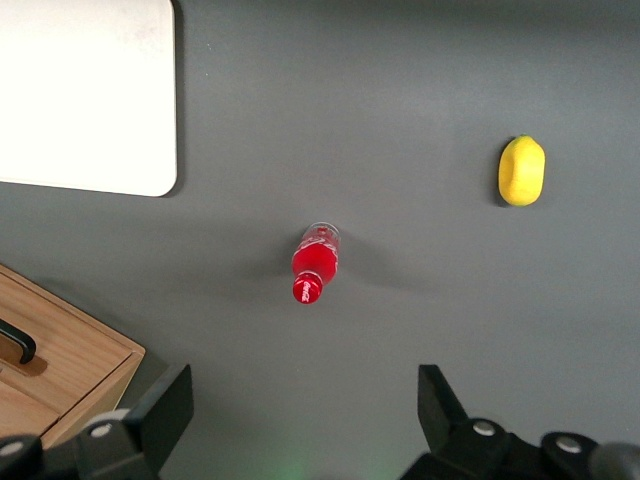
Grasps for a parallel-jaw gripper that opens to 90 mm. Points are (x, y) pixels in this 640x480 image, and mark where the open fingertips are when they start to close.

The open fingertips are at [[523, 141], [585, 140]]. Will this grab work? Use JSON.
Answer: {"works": false, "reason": "finger_hits_object"}

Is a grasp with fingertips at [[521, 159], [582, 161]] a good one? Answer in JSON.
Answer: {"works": false, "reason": "finger_hits_object"}

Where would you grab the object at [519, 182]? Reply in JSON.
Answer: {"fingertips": [[488, 167], [549, 173]]}

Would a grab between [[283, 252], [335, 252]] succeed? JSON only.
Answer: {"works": false, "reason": "misses"}

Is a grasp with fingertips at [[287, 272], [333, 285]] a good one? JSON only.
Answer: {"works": true}

